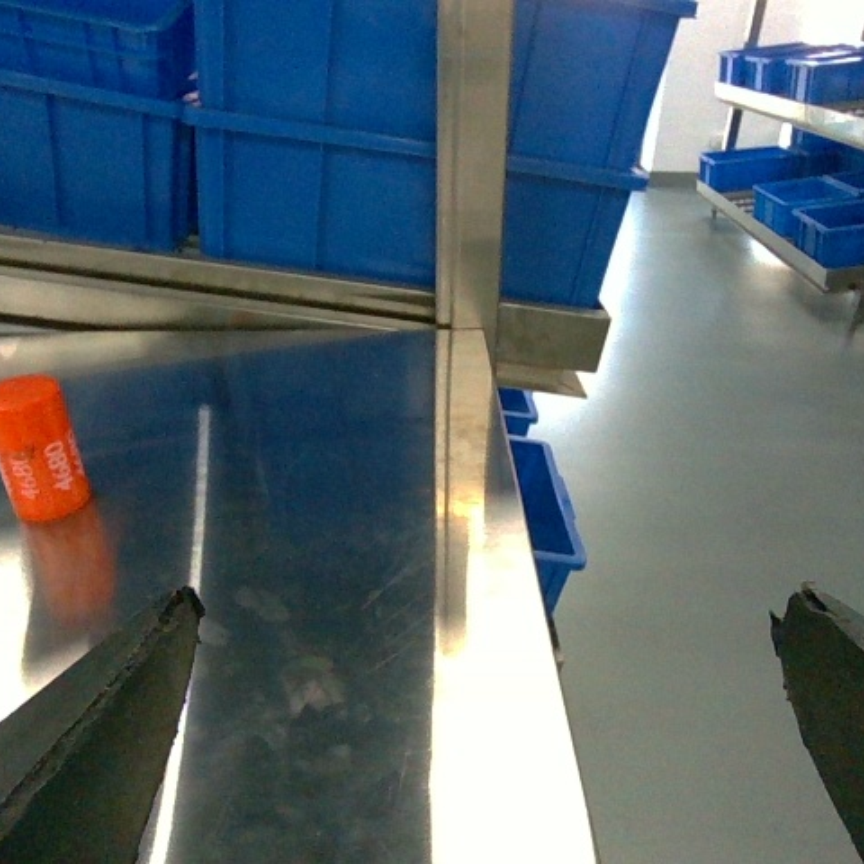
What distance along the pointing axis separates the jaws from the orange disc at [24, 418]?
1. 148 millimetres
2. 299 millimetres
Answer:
2
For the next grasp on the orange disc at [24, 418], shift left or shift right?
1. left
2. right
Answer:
1
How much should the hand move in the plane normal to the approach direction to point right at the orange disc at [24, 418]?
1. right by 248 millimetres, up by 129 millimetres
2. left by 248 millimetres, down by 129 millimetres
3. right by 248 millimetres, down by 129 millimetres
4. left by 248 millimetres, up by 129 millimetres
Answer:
2
